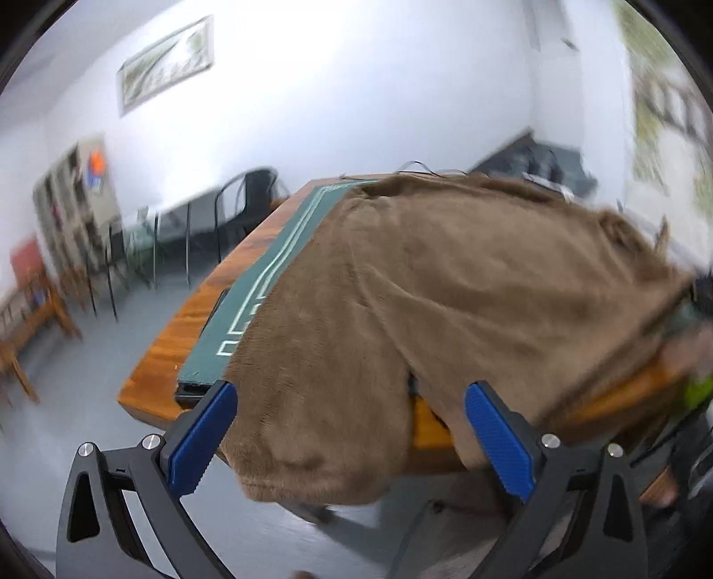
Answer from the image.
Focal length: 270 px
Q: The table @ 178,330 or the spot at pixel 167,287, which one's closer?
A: The table @ 178,330.
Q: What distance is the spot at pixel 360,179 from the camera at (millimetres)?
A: It's about 818 millimetres away.
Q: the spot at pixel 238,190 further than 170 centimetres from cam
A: Yes
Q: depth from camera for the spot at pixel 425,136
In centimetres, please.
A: Approximately 189.9 centimetres.
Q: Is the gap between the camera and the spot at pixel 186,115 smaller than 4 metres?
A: Yes
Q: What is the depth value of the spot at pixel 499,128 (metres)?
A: Roughly 1.765 metres.
